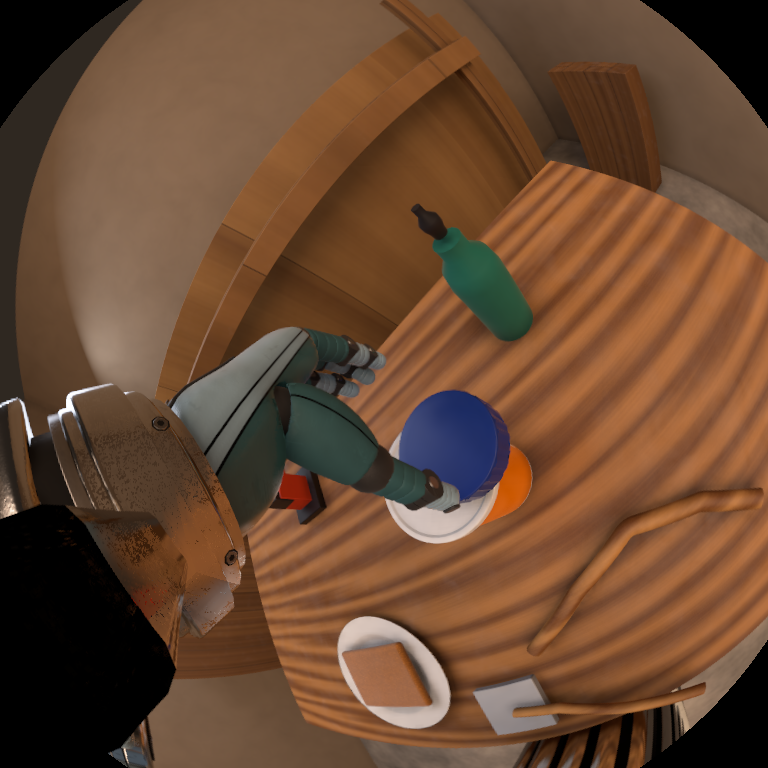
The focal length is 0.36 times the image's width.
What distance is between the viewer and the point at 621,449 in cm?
21.6

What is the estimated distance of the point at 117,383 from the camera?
1265 millimetres

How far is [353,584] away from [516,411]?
40.2 cm

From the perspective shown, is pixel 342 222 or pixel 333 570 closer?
pixel 333 570

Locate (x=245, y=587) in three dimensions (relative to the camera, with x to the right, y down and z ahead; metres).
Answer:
(-0.858, 1.260, 1.247)

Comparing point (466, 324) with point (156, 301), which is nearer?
point (466, 324)

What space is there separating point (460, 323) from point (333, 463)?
1.274ft

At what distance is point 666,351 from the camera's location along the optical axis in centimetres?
19.6

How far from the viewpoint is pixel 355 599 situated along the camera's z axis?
392mm

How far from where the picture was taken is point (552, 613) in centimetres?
19.7

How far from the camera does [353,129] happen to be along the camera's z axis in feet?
2.023

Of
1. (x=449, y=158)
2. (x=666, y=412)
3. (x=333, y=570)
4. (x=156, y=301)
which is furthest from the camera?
(x=156, y=301)

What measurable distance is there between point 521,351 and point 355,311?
110.1 centimetres

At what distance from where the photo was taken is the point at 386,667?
10.62 inches

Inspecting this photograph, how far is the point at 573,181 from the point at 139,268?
68.87 inches

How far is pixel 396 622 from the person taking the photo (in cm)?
32.4

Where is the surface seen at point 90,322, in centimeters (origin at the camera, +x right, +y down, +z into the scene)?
(-172.7, -36.2, 94.7)

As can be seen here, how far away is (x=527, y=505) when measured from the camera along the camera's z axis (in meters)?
0.274

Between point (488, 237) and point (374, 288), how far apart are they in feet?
3.004

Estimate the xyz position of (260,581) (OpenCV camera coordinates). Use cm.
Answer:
(-37.0, 59.1, 62.8)

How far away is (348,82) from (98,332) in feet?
5.982

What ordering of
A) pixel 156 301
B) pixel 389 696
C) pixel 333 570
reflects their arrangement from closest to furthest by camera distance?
pixel 389 696
pixel 333 570
pixel 156 301
